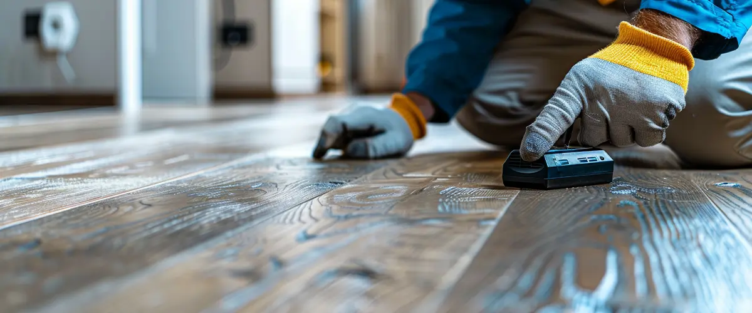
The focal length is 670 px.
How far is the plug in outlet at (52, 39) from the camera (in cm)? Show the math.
Edges: (68, 1), (68, 82)
Physical size ~ 39.9 cm
Size in pixels = 82 - 1 = 81 px
Distance = focal length * physical size / size in pixels = 670 * 39.9 / 81 = 330.0 cm
